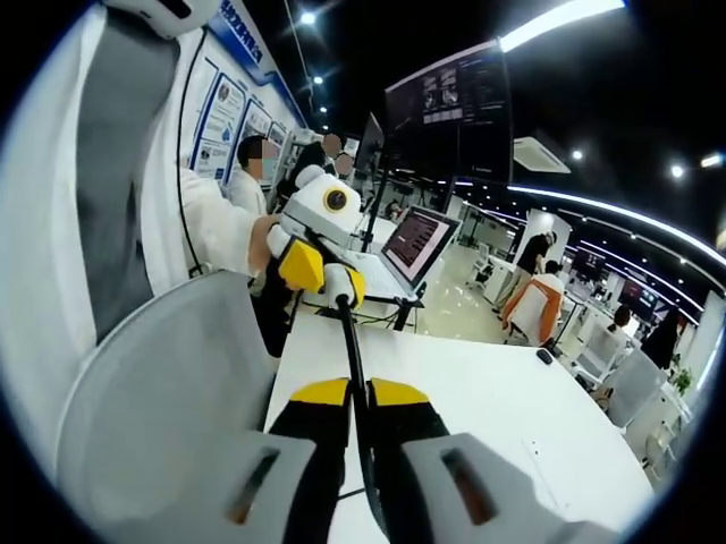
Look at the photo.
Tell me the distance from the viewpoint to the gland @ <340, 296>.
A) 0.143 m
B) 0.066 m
A) 0.143 m
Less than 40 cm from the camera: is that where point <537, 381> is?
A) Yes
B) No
B) No
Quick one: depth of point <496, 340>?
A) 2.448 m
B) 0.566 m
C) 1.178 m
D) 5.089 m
A) 2.448 m
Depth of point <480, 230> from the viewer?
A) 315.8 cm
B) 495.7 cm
B) 495.7 cm
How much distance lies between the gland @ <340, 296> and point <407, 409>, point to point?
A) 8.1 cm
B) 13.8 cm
A) 8.1 cm
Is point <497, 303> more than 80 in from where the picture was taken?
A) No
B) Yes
B) Yes
